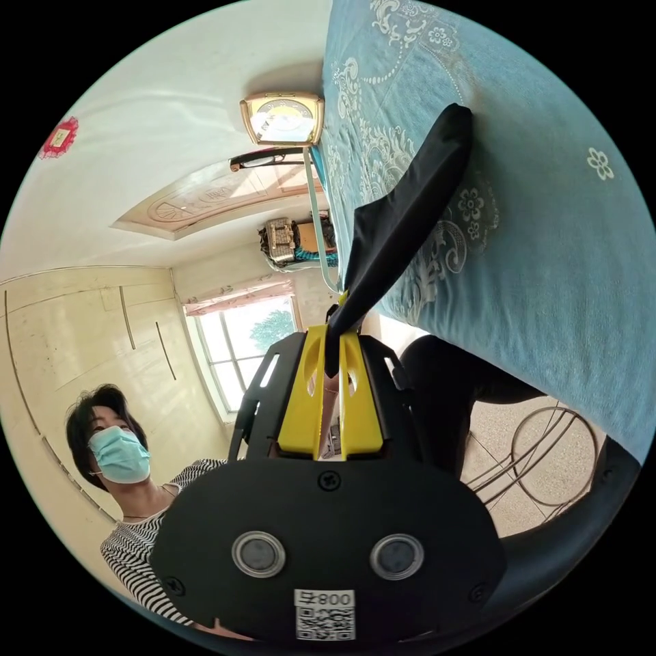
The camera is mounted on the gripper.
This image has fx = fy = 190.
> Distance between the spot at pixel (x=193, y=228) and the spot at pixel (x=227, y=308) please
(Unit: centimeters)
175.4 centimeters
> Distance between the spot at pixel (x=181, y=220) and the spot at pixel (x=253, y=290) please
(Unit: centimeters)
184.7 centimeters
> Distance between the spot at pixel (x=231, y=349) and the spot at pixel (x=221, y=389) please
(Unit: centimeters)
122.7 centimeters
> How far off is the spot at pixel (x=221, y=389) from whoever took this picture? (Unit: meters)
4.344 meters
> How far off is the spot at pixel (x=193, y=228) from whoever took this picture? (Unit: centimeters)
198.2 centimeters
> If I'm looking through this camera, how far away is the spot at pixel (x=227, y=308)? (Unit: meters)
3.462 meters
